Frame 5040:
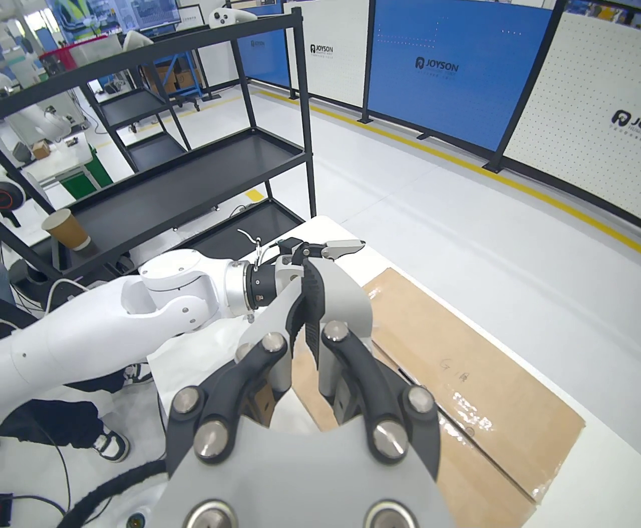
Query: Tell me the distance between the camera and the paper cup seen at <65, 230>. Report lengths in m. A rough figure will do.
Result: 0.5 metres
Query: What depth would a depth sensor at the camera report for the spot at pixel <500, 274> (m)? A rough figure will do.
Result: 1.3 metres
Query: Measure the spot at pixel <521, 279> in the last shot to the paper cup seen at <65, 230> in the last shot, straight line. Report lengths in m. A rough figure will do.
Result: 1.9 metres
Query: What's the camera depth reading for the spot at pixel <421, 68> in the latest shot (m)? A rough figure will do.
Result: 2.0 metres
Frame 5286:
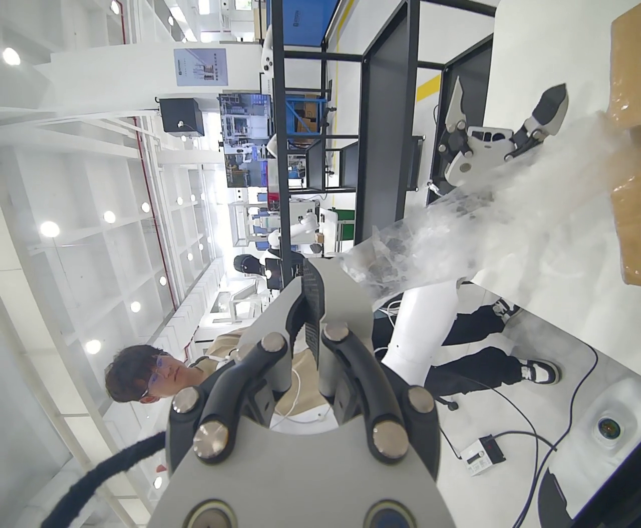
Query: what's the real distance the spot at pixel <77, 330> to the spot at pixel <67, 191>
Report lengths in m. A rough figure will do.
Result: 1.6 metres
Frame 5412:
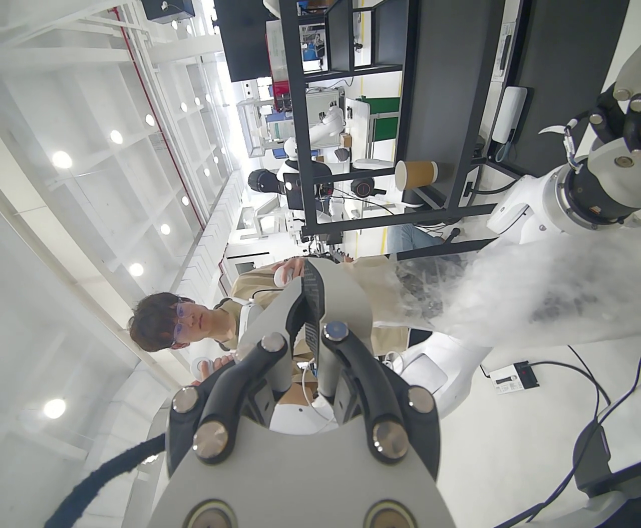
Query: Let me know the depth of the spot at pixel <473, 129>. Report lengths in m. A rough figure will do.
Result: 0.5 metres
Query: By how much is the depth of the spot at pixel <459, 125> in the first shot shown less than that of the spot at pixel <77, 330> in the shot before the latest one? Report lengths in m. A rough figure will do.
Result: 0.6 metres
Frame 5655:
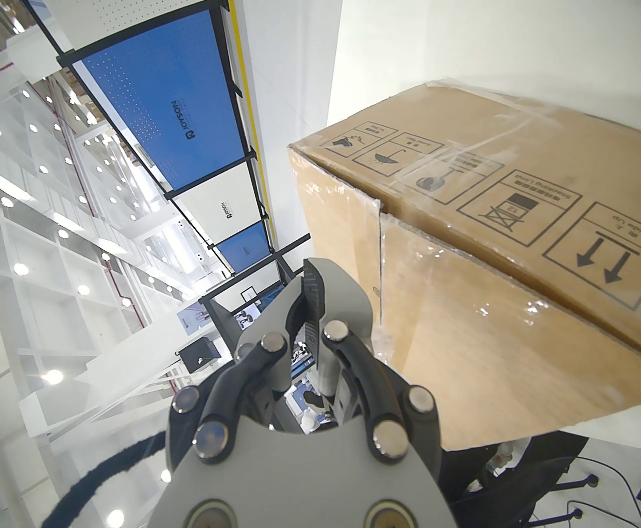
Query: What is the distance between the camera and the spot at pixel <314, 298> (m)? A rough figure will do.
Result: 0.1 metres
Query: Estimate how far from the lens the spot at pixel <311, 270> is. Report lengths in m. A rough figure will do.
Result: 0.1 metres
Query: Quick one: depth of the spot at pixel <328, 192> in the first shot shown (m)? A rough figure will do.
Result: 1.9 metres
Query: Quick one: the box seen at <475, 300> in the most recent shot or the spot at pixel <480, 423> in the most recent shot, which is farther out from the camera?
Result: The spot at pixel <480, 423> in the most recent shot
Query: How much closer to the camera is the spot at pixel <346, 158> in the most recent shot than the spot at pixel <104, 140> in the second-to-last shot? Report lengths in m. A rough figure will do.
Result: 2.6 metres
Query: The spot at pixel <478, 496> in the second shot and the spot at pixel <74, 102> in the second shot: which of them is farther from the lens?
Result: The spot at pixel <74, 102> in the second shot
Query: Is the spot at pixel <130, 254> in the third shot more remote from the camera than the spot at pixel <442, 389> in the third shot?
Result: Yep
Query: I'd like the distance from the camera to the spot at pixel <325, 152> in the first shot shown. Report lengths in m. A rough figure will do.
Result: 2.3 metres
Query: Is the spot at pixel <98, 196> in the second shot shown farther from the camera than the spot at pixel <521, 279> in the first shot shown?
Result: Yep
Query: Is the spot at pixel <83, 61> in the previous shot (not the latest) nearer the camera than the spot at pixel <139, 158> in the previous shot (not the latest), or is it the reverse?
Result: The spot at pixel <83, 61> in the previous shot (not the latest)
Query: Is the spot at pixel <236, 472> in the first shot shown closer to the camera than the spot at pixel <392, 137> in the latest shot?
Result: Yep
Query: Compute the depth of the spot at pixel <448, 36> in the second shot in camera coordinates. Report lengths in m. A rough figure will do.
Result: 1.4 metres
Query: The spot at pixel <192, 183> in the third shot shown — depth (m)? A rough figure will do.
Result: 4.1 metres
